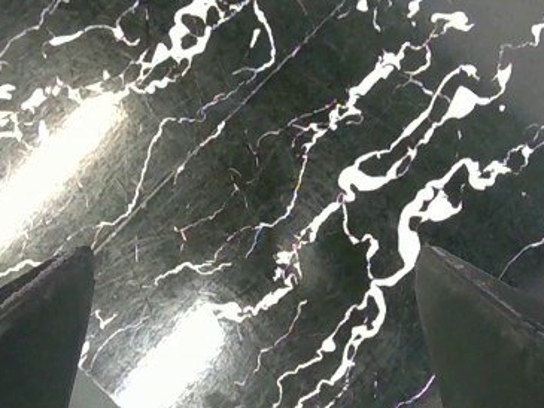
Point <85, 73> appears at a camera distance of 32.6 centimetres.
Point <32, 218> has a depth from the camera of 32.1 centimetres.
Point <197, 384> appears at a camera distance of 32.0 centimetres.
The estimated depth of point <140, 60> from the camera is 32.8 centimetres.
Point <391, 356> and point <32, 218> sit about 21.3 centimetres from each other.
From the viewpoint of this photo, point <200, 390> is 32.0 centimetres away.
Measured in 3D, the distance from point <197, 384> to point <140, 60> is 18.4 centimetres.
